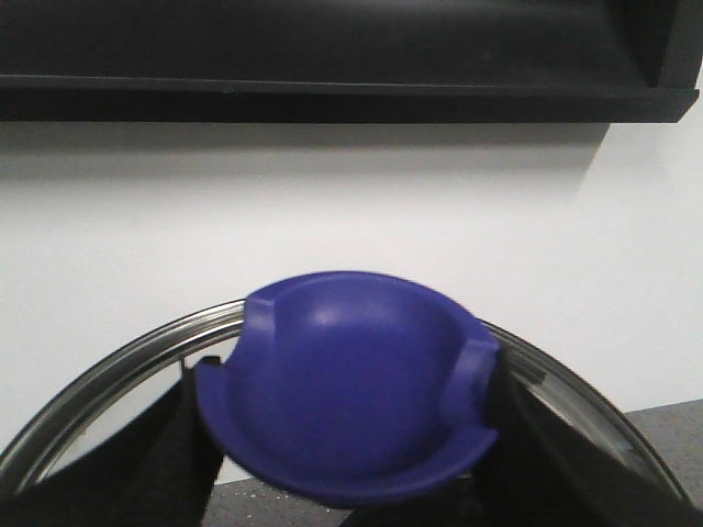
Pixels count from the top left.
What is the depth value of pixel x=634, y=270?
1) 993 millimetres
2) 486 millimetres
2

how far away is pixel x=514, y=80 from pixel x=655, y=198
1) 420 millimetres
2) 109 millimetres
3) 214 millimetres
3

Work out how far pixel x=514, y=80 is from the camera's viewpoint.
1) 182 millimetres
2) 340 millimetres
2

What's the length of the vector from pixel x=151, y=466 to pixel x=213, y=184?
1) 992 millimetres
2) 298 millimetres
3) 164 millimetres
4) 544 millimetres
2

